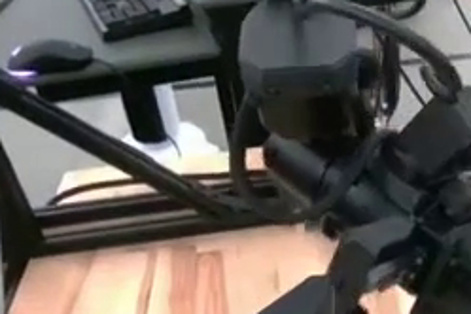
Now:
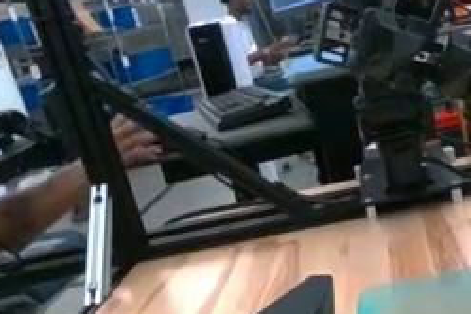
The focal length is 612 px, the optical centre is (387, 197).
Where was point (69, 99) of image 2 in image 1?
out of view
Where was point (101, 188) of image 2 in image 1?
out of view
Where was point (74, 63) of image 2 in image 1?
out of view
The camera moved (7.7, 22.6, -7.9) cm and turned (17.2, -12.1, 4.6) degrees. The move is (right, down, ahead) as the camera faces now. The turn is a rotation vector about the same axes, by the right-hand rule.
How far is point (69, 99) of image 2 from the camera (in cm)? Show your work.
Match in image 1: out of view, so can't triangulate
Depth ≈ 71.5 cm
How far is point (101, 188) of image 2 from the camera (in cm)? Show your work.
Match in image 1: out of view, so can't triangulate
Depth ≈ 74.7 cm
